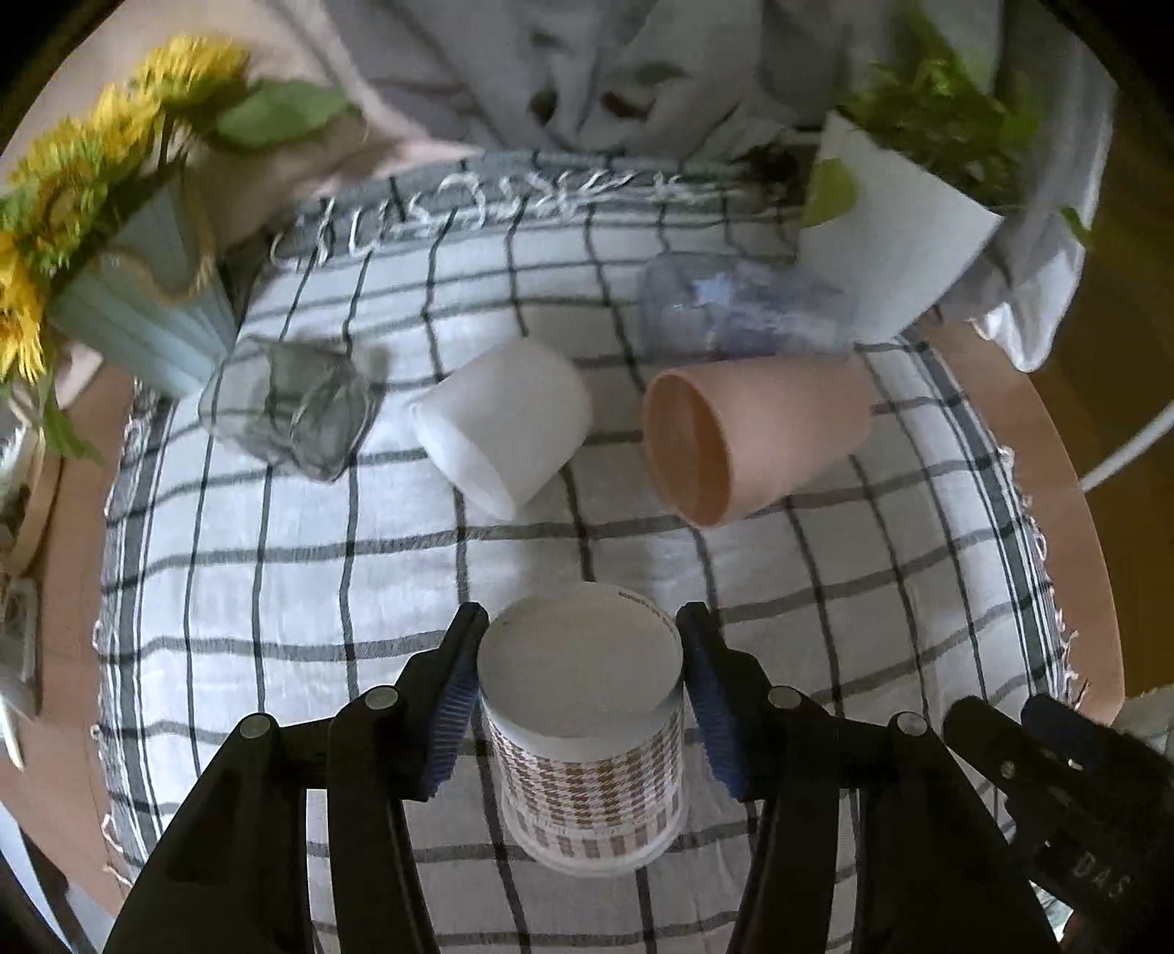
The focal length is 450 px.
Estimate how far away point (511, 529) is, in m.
0.215
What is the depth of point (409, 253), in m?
0.307
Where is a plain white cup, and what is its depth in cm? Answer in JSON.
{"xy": [507, 419], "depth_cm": 17.3}
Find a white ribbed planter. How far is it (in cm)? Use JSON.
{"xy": [910, 233], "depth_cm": 18.6}
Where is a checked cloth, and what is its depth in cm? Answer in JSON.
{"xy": [894, 584], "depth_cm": 20.6}
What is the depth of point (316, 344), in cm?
26.5
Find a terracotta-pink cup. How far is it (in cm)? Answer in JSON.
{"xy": [735, 435], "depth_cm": 16.1}
